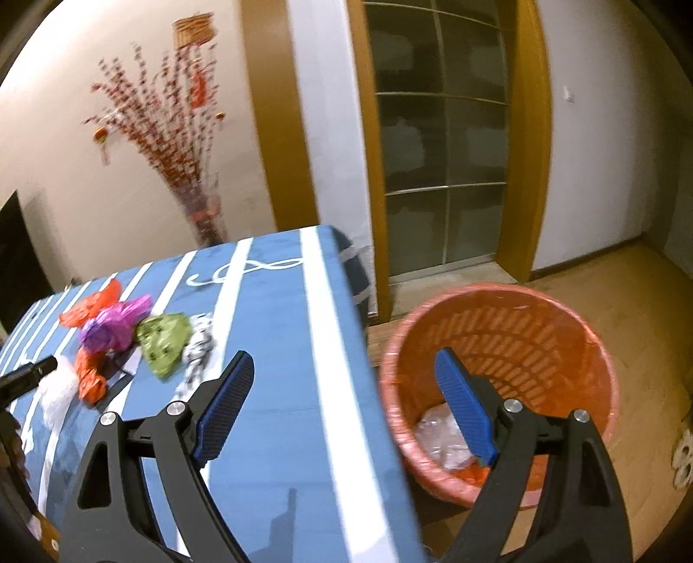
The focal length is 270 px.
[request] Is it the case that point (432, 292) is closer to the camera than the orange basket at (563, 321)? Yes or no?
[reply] no
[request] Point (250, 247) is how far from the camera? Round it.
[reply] 49 centimetres
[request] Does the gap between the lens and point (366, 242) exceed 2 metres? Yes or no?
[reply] no
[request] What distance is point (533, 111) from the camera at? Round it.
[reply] 93 centimetres
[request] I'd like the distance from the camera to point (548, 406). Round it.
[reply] 28 centimetres
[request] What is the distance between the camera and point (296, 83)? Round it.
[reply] 69 centimetres
